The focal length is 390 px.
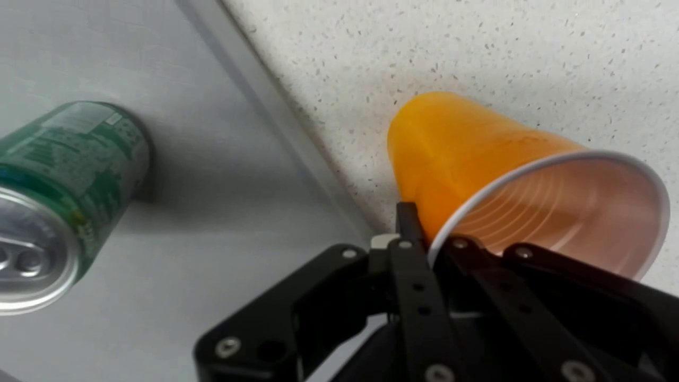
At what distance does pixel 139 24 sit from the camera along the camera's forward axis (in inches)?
8.13

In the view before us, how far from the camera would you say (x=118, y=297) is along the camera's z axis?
27.3cm

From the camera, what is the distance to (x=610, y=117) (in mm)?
266

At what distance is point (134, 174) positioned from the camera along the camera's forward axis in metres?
0.201

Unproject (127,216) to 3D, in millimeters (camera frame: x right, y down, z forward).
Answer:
(-138, 16, 250)

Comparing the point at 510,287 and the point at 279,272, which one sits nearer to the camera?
the point at 510,287

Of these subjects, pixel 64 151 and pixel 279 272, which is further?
pixel 279 272

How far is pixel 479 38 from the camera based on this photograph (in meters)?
0.232

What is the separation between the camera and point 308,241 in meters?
0.273

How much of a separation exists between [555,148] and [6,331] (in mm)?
351

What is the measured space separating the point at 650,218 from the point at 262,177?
0.198 m

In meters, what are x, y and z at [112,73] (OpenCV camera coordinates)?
(-0.127, -0.065, 0.214)

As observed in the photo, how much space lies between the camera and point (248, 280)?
28.0 centimetres

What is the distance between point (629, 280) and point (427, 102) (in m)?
0.140

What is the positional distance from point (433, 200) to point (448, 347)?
78 millimetres

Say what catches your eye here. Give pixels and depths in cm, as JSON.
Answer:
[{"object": "orange cup", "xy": [445, 143], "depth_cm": 16.2}]

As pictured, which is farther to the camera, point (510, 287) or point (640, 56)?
point (640, 56)

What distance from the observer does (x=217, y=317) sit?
0.290 meters
